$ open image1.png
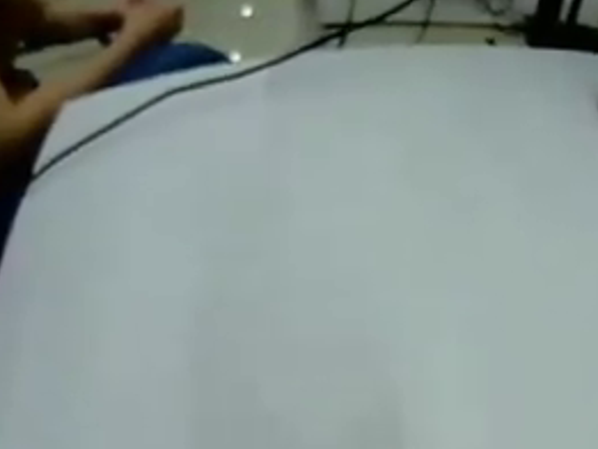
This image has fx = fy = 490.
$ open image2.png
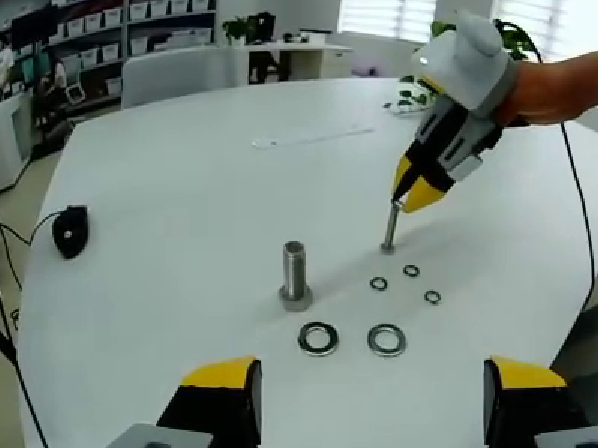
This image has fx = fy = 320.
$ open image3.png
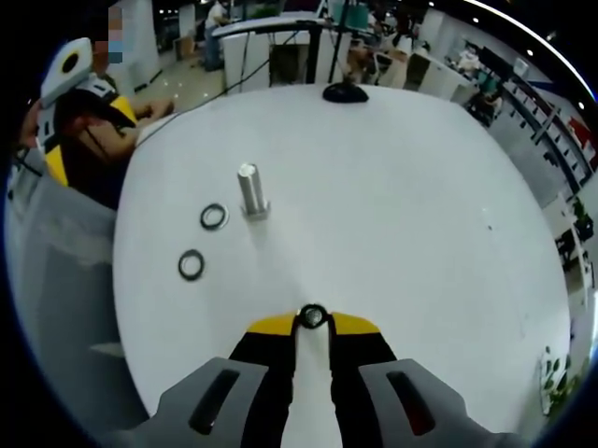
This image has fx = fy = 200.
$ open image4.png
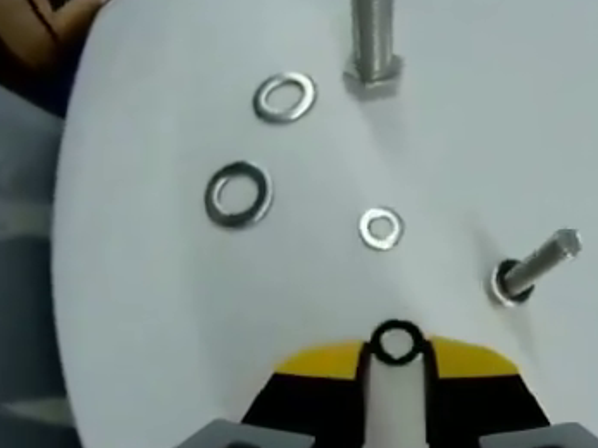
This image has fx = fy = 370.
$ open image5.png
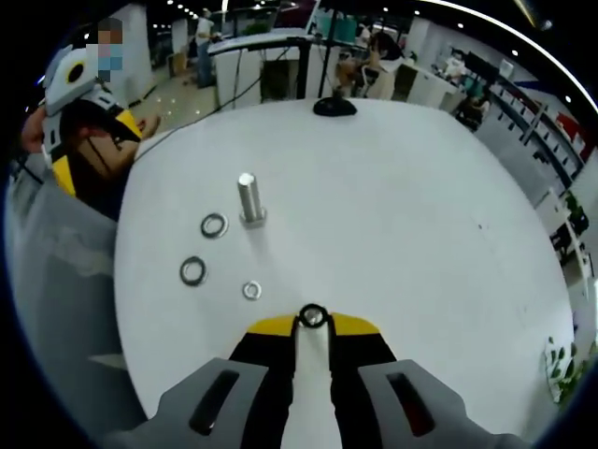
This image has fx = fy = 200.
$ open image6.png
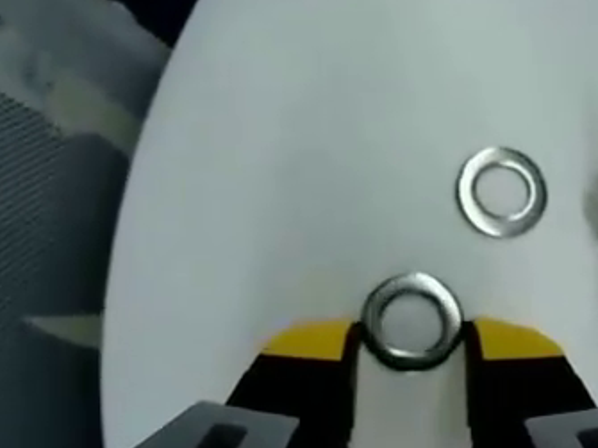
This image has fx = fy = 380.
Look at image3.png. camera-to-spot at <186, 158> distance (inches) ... 10
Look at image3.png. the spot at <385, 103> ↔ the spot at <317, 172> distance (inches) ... 13
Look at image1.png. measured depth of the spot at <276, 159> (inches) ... 12
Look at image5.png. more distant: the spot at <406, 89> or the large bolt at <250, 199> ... spot at <406, 89>
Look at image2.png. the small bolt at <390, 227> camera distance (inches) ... 14
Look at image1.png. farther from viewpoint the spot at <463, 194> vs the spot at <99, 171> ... spot at <99, 171>
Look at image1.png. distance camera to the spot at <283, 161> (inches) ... 12
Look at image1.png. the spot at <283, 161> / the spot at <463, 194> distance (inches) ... 4
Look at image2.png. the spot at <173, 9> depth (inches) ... 138
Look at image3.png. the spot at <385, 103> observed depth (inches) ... 16
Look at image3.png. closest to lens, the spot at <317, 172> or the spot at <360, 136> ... spot at <317, 172>
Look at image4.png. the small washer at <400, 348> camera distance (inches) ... 5
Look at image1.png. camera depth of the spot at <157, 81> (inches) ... 15
